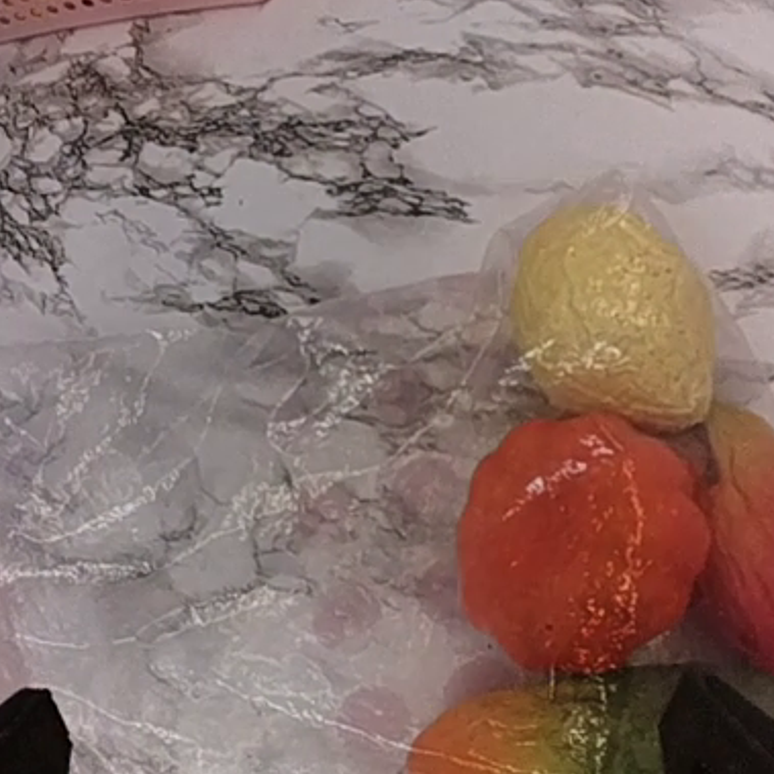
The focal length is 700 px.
Would the cream-yellow fruit at 609,301 sit on the left once the photo is rotated through 180 degrees?
a) no b) yes
b
Which direction, right or left from the camera's perspective, does the orange-red fruit at 768,585 travel if someone pushes it directly toward the cream-yellow fruit at 609,301?
a) left b) right
a
Does the orange-red fruit at 768,585 appear somewhere other than left of the photo's centre?
a) yes b) no
a
